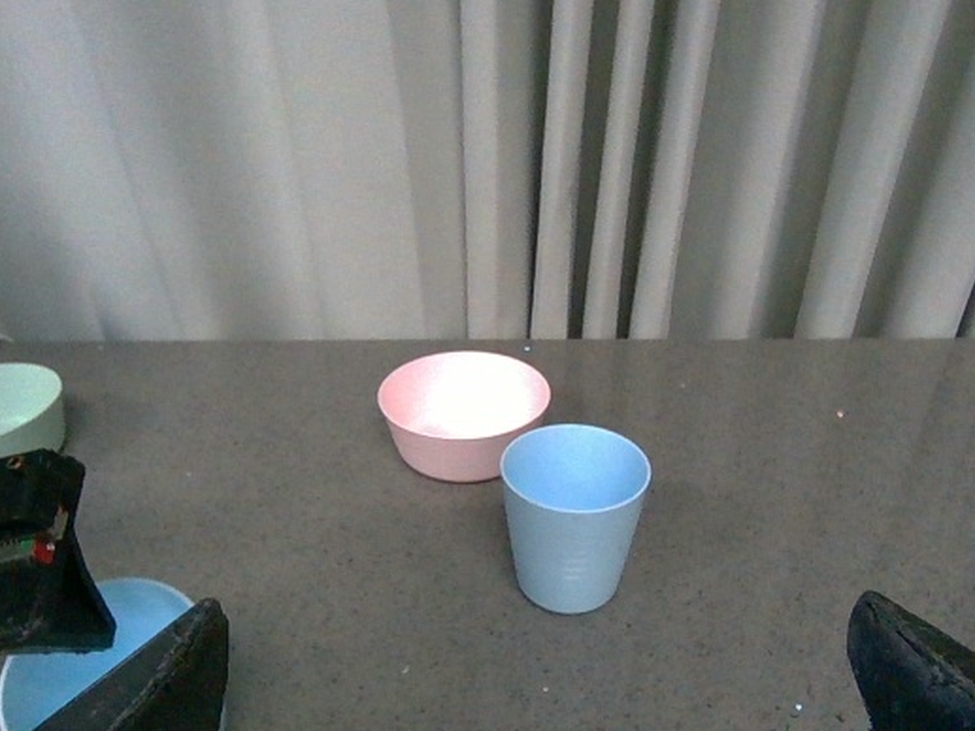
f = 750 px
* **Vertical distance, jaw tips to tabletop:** 229 millimetres.
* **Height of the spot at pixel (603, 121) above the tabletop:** 193 millimetres.
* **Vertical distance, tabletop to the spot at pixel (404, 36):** 255 millimetres.
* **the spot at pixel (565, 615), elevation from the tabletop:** 0 millimetres.
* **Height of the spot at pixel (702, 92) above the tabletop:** 216 millimetres.
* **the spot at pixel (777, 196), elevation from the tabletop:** 135 millimetres.
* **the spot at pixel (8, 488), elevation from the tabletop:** 158 millimetres.
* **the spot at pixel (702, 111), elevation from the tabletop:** 200 millimetres.
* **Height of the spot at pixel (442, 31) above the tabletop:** 258 millimetres.
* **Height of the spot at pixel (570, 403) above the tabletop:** 0 millimetres.
